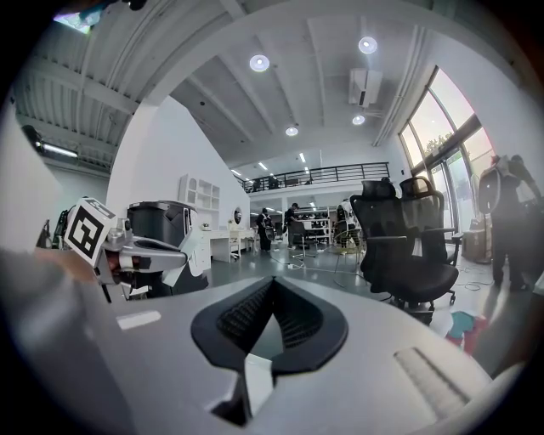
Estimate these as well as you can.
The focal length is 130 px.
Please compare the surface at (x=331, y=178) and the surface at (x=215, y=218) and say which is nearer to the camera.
the surface at (x=215, y=218)
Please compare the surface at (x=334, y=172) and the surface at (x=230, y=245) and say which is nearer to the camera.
the surface at (x=230, y=245)
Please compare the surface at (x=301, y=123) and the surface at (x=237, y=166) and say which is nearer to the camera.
the surface at (x=301, y=123)
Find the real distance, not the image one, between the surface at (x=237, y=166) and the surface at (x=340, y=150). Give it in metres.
5.44 m
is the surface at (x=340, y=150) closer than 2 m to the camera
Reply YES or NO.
NO
